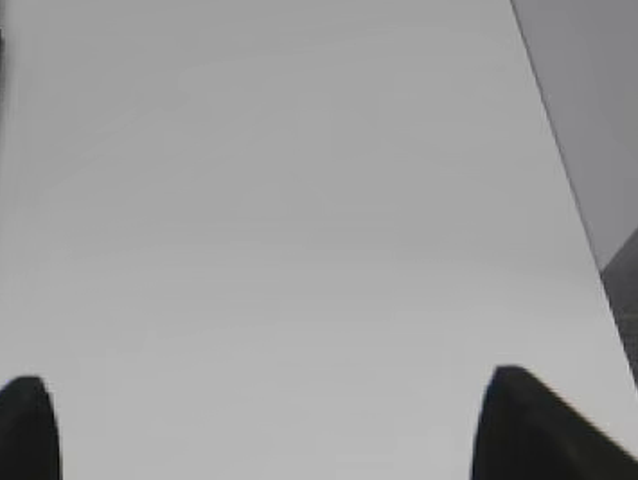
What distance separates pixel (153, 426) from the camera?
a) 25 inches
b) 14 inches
b)
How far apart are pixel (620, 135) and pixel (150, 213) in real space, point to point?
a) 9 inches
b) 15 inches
a)
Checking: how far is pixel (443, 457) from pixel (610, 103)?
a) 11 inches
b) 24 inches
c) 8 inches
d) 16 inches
c)
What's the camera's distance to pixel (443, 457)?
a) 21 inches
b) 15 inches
b)
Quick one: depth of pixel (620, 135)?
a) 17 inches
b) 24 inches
a)
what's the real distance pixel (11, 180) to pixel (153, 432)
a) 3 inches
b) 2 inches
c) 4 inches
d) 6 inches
d)
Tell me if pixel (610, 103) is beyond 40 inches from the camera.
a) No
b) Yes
a)
